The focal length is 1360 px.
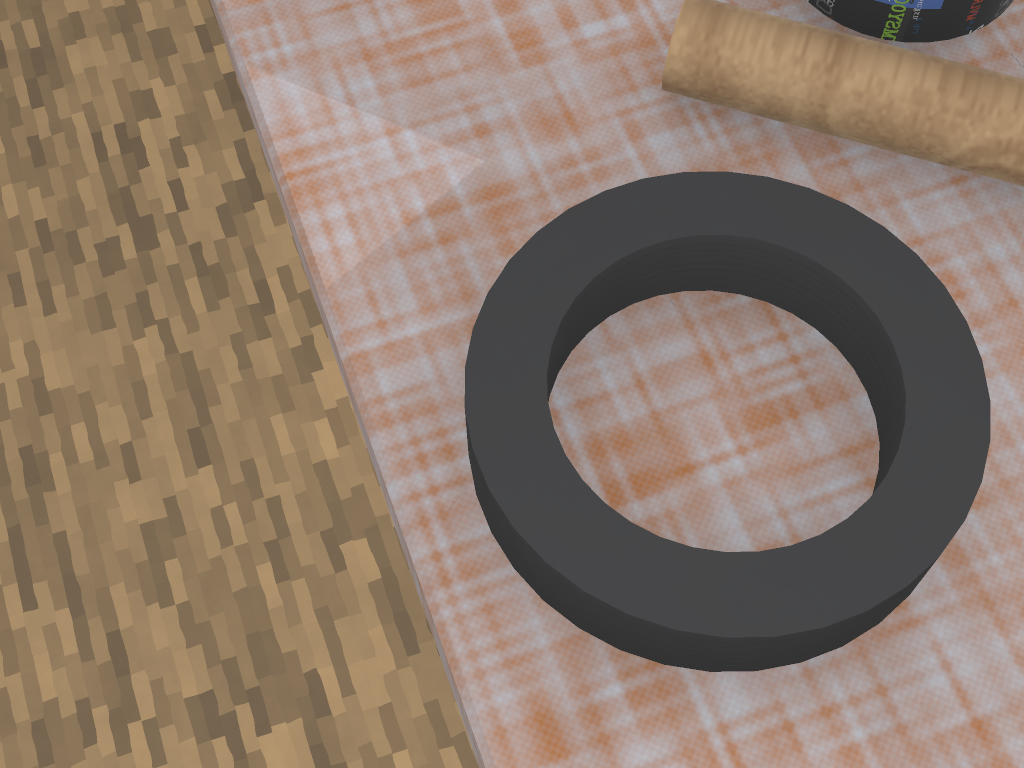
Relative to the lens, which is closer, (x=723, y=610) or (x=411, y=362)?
(x=723, y=610)

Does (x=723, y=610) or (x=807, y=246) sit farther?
(x=807, y=246)

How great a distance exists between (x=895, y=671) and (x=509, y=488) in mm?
90

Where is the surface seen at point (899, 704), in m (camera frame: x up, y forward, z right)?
(-0.066, 0.282, 0.080)

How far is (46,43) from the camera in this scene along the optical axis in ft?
4.143

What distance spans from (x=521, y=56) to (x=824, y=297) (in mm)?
109

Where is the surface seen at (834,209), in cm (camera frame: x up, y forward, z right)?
(4.0, 31.0, 7.3)

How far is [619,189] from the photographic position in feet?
1.027

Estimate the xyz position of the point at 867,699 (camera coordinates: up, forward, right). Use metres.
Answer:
(-0.065, 0.282, 0.074)

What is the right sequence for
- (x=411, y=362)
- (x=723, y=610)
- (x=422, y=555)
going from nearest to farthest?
(x=723, y=610)
(x=422, y=555)
(x=411, y=362)

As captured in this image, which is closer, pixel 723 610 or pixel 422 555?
pixel 723 610

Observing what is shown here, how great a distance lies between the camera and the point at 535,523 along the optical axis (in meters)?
0.275

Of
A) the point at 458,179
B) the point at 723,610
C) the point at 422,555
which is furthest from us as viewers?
the point at 458,179

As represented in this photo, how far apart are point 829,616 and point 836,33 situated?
0.491 ft

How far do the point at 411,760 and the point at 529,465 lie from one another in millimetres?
723

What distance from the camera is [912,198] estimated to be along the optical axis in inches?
13.40

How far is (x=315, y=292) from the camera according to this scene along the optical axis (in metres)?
0.343

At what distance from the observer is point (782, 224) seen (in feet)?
1.011

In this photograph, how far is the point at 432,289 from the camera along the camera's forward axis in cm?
32.9

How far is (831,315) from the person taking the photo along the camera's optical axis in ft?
1.030

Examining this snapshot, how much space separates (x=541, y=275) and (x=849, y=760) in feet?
0.396

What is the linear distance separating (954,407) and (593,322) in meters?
0.084

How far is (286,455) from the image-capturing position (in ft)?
3.498
